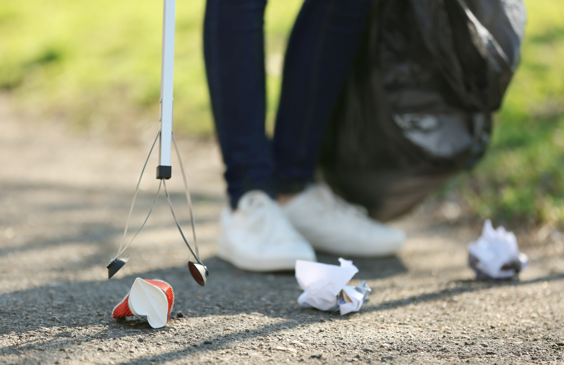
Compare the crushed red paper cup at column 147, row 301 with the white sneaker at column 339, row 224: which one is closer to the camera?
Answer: The crushed red paper cup
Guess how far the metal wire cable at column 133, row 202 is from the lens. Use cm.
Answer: 93.8cm
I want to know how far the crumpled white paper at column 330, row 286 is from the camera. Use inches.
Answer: 39.9in
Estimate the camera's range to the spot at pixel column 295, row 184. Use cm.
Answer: 142.5cm
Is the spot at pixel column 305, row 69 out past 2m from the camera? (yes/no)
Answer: No
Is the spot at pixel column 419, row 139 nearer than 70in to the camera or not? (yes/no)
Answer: Yes
